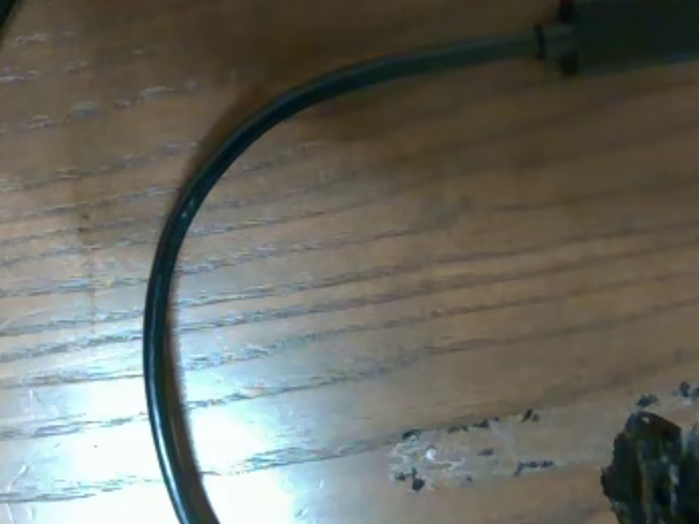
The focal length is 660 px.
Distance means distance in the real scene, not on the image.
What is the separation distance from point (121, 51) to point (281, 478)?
0.101 meters

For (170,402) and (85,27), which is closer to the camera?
(85,27)

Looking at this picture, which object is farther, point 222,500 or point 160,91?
point 222,500

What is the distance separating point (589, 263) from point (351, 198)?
2.10 inches

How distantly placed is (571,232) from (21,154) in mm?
117

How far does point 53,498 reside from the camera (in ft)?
0.483

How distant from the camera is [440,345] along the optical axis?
5.83 inches

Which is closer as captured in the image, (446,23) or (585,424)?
(446,23)

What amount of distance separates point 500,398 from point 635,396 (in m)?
0.031

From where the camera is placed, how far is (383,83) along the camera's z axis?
13.3cm

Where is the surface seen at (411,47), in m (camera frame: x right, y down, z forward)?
(0.012, -0.043, 0.131)

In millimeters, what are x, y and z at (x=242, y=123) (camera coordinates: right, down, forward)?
(-22, -28, 130)

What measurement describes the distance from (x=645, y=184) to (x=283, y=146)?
0.076 m

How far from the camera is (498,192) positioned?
0.463 ft

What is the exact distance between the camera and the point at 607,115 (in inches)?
5.50

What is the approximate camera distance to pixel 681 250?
14.9 cm

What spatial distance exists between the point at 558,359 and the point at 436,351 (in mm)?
28

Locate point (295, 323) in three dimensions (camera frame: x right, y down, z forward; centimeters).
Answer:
(-1.2, 1.3, 14.3)

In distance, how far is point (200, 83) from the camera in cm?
12.8

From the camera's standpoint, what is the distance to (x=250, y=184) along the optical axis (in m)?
0.135

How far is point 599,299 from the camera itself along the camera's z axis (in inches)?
5.89
